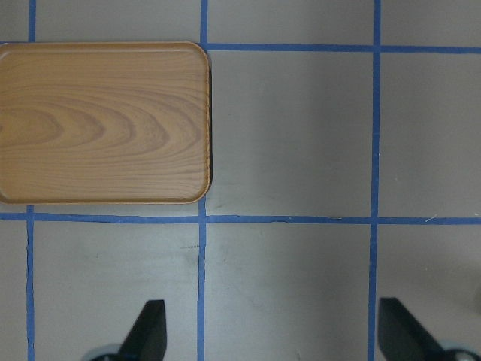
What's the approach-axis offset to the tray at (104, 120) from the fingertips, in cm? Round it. 34 cm from the fingertips.
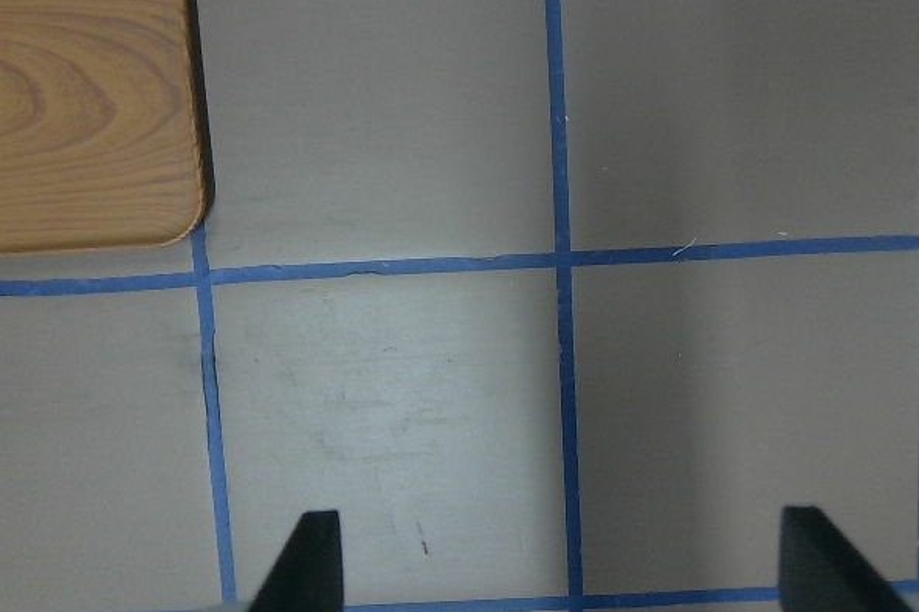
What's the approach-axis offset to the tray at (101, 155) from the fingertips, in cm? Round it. 33 cm from the fingertips.
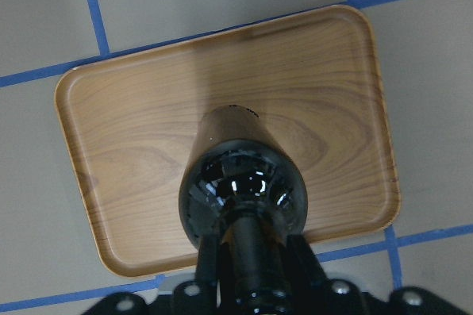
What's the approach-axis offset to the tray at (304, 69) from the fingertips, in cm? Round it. 20 cm from the fingertips.
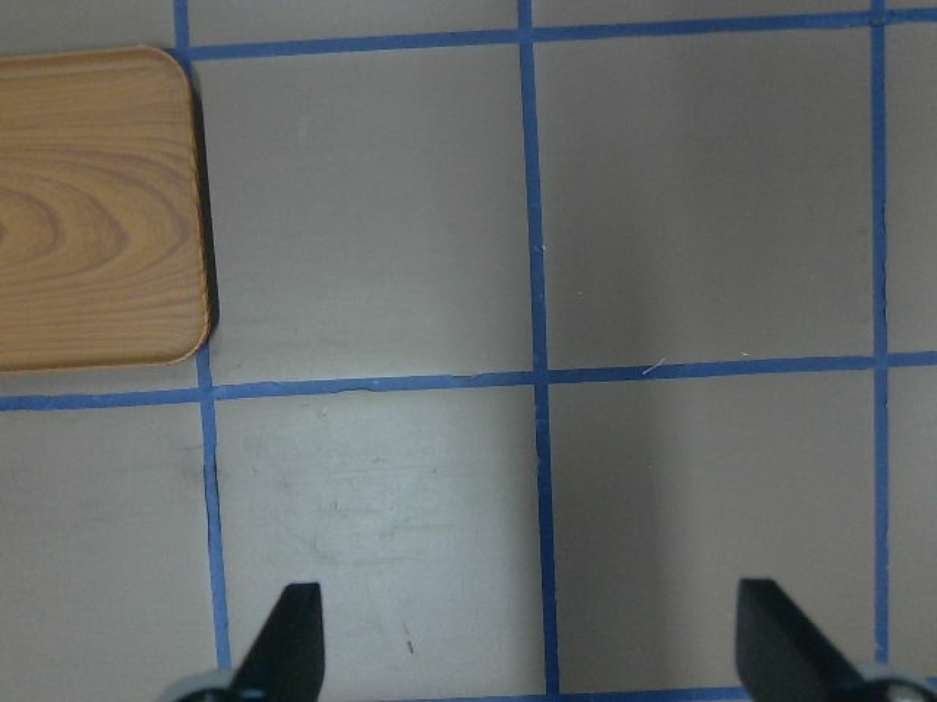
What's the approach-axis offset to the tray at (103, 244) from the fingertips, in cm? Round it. 34 cm from the fingertips.
